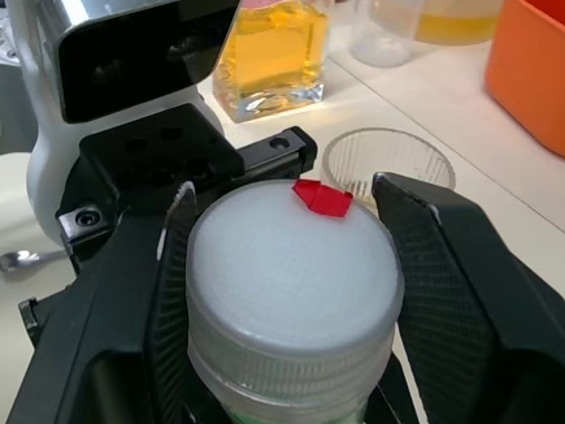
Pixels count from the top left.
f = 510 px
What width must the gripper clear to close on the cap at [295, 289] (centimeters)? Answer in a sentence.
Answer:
For the cap at [295, 289], the width is 3.3 centimeters.
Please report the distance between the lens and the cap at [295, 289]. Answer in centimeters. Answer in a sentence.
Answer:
Seen from the camera, the cap at [295, 289] lies at a depth of 7.9 centimeters.
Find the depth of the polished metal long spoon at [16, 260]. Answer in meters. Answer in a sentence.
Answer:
The polished metal long spoon at [16, 260] is at a depth of 0.323 meters.
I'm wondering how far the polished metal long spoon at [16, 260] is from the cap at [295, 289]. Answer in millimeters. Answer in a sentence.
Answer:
The straight-line distance between the cap at [295, 289] and the polished metal long spoon at [16, 260] is 291 millimeters.
